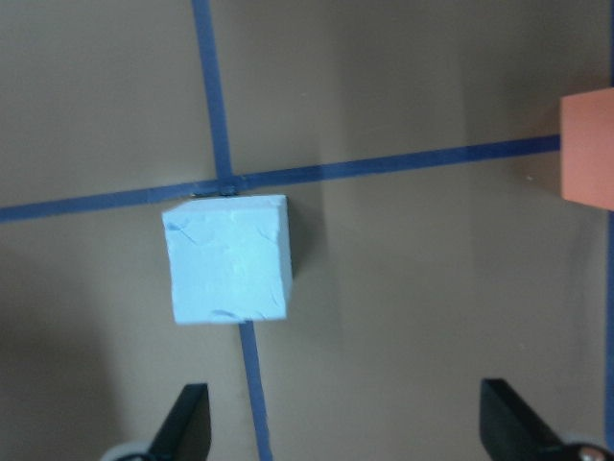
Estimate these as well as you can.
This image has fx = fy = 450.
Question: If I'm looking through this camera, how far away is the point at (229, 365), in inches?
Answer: The point at (229, 365) sits about 11.5 inches away.

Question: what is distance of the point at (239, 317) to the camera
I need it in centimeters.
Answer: The point at (239, 317) sits about 21.5 centimeters away.

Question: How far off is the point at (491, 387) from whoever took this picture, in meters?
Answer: Maybe 0.138 meters.

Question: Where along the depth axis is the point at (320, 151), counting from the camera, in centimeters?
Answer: Its depth is about 26.3 centimeters.

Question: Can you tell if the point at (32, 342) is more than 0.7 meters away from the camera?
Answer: no

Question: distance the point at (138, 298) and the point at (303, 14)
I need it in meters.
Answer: 0.198 meters

